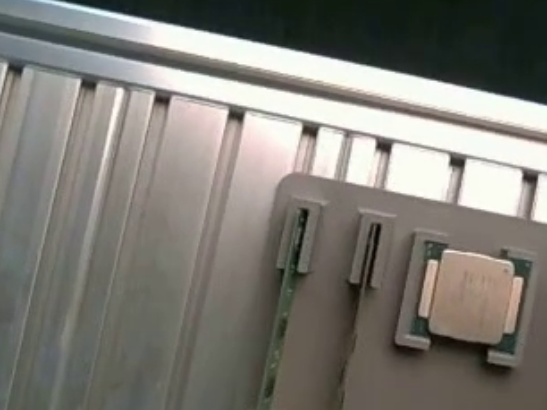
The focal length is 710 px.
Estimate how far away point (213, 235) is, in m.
0.369
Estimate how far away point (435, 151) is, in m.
0.375
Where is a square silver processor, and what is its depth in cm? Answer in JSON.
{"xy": [469, 287], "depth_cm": 35.0}
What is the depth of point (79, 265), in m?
0.365
